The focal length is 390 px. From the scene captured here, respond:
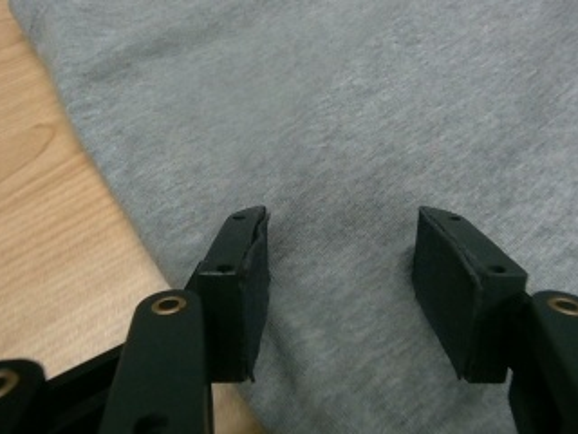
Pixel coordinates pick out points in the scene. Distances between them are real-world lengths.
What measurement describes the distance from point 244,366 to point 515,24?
0.508 ft

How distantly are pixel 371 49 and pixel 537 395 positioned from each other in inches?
4.58

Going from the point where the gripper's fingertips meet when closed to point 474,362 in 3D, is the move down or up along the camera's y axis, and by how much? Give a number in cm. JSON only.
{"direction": "down", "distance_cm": 1.9}

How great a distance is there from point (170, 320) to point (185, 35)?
0.118 metres

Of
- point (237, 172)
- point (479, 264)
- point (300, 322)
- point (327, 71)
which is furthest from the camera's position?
point (327, 71)

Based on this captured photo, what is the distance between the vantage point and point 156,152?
115 mm

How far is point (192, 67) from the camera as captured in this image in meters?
0.137

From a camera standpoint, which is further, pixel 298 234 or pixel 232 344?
pixel 298 234

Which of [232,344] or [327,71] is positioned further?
[327,71]

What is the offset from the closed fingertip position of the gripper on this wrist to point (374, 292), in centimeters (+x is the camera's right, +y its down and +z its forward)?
(0.6, 1.0, -2.2)

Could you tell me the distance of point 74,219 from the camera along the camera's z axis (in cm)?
12.2

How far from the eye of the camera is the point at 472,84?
0.127 m

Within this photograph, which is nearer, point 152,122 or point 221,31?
point 152,122

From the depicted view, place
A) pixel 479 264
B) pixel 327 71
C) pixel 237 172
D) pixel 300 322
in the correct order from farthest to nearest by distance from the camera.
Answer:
pixel 327 71 > pixel 237 172 > pixel 300 322 > pixel 479 264

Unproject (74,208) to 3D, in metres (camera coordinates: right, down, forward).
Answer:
(-0.066, -0.003, 0.124)

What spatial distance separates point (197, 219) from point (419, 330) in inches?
2.36

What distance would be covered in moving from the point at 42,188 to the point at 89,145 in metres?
0.023

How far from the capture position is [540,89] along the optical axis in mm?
125

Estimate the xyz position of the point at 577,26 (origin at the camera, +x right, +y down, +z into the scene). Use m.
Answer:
(0.108, -0.072, 0.143)

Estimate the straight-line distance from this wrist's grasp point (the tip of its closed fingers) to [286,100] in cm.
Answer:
4.8

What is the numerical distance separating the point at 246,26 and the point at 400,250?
0.346 feet

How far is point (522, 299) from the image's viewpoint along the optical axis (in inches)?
2.59

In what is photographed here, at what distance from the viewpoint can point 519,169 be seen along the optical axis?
4.20 inches

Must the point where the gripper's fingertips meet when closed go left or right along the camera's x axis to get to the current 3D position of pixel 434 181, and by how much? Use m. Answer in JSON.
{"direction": "right", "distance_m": 0.025}

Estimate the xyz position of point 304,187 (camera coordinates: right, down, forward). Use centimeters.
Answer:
(0.4, -0.8, 10.3)

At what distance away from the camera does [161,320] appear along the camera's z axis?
0.064m

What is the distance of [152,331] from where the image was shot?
0.061 metres
